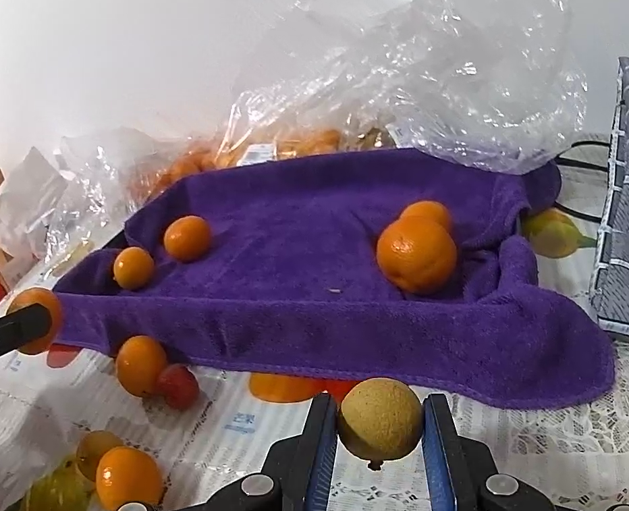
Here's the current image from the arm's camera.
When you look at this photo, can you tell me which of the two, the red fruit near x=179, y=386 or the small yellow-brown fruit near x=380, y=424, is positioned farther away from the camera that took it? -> Looks like the red fruit.
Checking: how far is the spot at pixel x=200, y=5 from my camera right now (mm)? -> I'd estimate 506 mm.
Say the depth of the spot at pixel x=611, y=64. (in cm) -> Close to 36.8 cm.
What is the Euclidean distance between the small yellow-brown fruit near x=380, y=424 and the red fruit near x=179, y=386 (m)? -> Roughly 0.131 m.
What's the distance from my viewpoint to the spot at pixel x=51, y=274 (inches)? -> Close to 16.9 in.
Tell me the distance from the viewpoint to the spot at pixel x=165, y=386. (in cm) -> About 20.1 cm from the camera.
